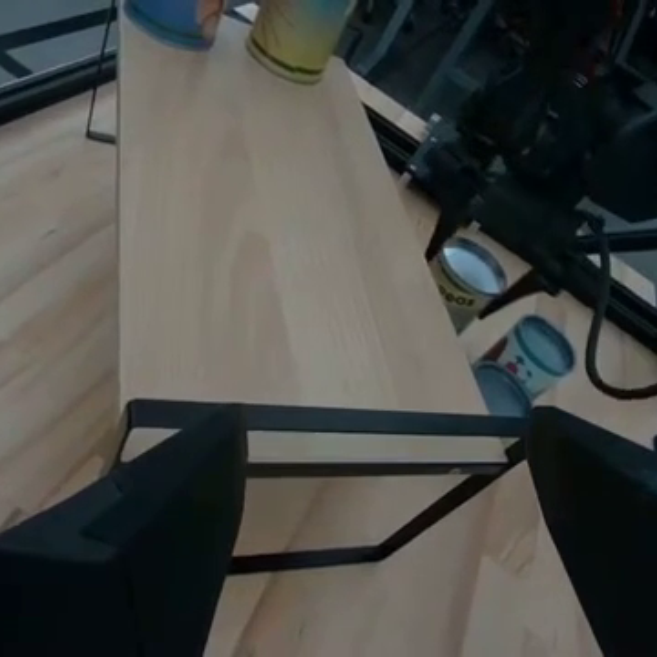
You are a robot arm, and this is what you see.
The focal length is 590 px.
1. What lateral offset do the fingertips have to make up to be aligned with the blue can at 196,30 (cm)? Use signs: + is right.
-11.5
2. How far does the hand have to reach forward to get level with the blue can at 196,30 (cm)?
36.4
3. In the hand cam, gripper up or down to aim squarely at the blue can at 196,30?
up
